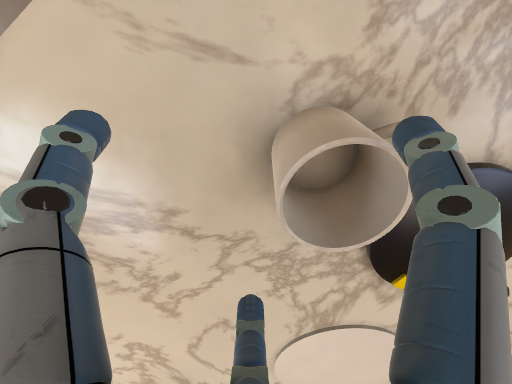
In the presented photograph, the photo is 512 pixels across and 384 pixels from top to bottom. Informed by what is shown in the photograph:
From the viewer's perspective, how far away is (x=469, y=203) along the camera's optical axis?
0.212ft

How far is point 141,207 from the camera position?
278 millimetres

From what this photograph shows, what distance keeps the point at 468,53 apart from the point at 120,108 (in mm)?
293

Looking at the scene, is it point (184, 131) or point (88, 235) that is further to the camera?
point (88, 235)

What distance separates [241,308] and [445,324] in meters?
0.14

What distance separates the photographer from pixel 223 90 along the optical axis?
21.6 centimetres

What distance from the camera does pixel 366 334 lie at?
400 mm

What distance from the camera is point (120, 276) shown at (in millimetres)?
336

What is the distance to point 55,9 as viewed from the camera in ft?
0.61

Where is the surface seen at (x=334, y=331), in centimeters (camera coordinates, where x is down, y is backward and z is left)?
(21.8, -39.7, -12.3)

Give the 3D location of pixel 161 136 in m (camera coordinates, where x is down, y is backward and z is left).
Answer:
(-0.052, -0.237, 0.088)

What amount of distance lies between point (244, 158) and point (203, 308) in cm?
24.9

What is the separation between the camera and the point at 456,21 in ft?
0.63

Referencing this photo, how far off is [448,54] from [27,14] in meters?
0.33

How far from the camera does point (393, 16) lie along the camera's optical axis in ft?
0.62

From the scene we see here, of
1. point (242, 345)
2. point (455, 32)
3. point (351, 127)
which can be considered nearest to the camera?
point (242, 345)

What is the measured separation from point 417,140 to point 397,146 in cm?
1.2

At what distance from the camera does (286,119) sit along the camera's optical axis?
9.03 inches

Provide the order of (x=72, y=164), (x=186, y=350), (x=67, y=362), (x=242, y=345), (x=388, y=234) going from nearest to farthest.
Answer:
(x=67, y=362) < (x=72, y=164) < (x=242, y=345) < (x=388, y=234) < (x=186, y=350)

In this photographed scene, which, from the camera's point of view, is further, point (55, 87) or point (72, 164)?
point (55, 87)

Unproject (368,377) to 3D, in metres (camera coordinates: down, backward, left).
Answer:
(0.343, -0.468, -0.208)

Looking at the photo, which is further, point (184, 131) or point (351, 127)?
point (184, 131)

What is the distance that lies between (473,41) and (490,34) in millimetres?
12
